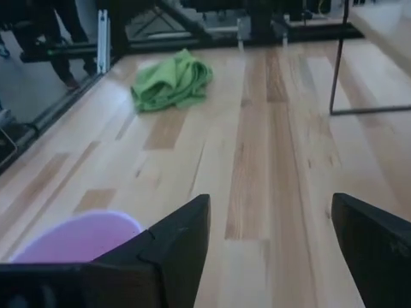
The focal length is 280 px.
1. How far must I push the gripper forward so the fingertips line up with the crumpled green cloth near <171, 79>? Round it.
40 centimetres
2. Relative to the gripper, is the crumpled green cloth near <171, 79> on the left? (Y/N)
Y
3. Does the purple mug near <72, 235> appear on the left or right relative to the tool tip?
left
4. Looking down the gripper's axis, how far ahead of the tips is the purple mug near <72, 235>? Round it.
6 centimetres
